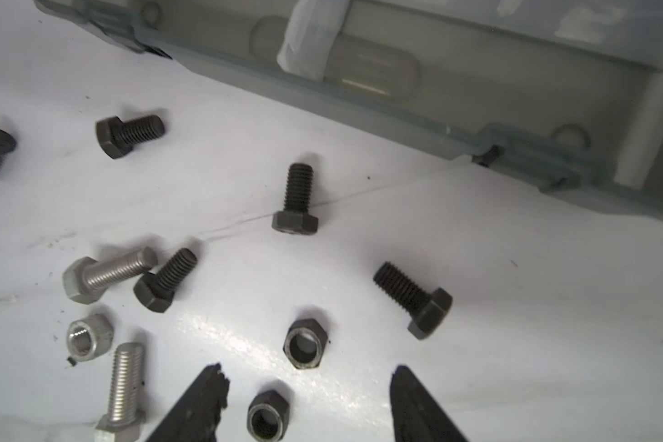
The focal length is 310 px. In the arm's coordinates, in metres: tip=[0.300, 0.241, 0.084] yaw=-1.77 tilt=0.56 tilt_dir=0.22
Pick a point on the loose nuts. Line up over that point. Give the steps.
Loose nuts: pixel (306, 344)
Where the gripper would land: (333, 313)
Gap right in the image ≈ -0.014 m
Gap up in the image ≈ -0.015 m
Image right, in the arm's axes = (cos(yaw), sin(yaw)) = (cos(-1.77), sin(-1.77)) = (-0.198, -0.980)
Image up, in the arm's axes = (-sin(yaw), cos(yaw)) = (0.980, -0.198)
Move = gap right × image right + gap up × image up = -0.014 × (-0.198, -0.980) + (-0.015) × (0.980, -0.198) = (-0.012, 0.017) m
New position = tip + move = (0.300, 0.241) + (-0.012, 0.017) = (0.288, 0.258) m
Distance to move = √((-0.012)² + 0.017²) = 0.021 m
Lined up before the move (within 0.02 m)? 0.021 ≥ 0.02, so no
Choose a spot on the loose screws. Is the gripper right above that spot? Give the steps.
Loose screws: pixel (296, 199)
Where the gripper would land: (333, 313)
Gap right in the image ≈ -0.017 m
Gap up in the image ≈ 0.057 m
Image right, in the arm's axes = (cos(yaw), sin(yaw)) = (cos(-1.77), sin(-1.77)) = (-0.198, -0.980)
Image up, in the arm's axes = (-sin(yaw), cos(yaw)) = (0.980, -0.198)
Move = gap right × image right + gap up × image up = -0.017 × (-0.198, -0.980) + 0.057 × (0.980, -0.198) = (0.059, 0.005) m
New position = tip + move = (0.300, 0.241) + (0.059, 0.005) = (0.359, 0.246) m
Distance to move = √(0.059² + 0.005²) = 0.059 m
Lined up (within 0.02 m)? 0.059 ≥ 0.02, so no
